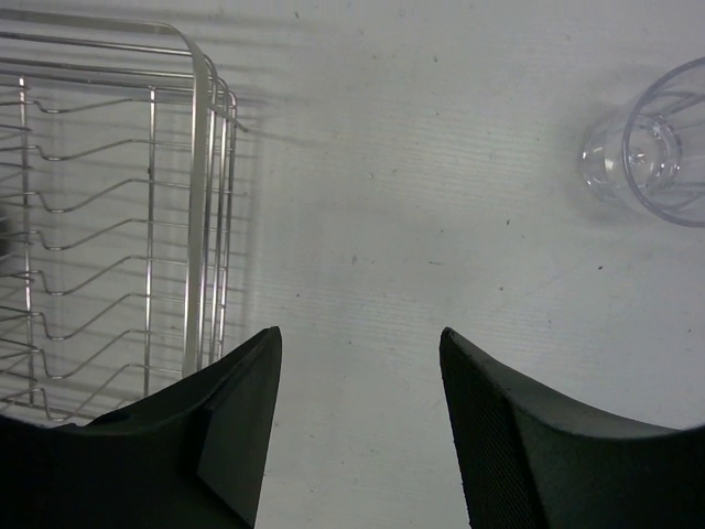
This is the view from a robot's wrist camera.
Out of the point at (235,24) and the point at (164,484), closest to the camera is the point at (164,484).
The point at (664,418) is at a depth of 12.8 inches.
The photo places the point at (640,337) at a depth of 12.5 inches.
